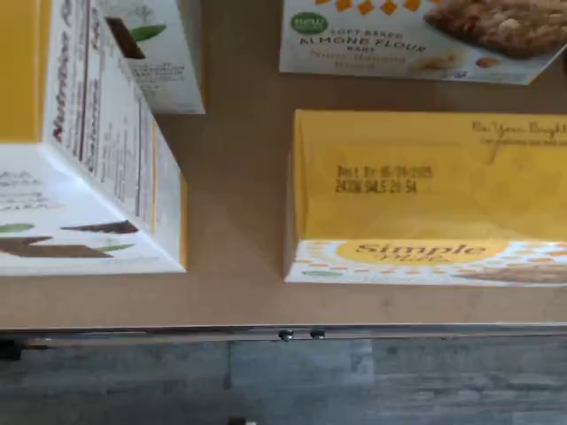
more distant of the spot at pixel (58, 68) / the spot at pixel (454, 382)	The spot at pixel (454, 382)
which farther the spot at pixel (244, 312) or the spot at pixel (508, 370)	The spot at pixel (508, 370)
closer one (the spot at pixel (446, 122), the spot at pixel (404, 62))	The spot at pixel (446, 122)
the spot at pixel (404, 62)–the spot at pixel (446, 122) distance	13.9 cm
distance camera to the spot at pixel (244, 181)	30.8 cm
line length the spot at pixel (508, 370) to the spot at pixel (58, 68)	104.5 cm
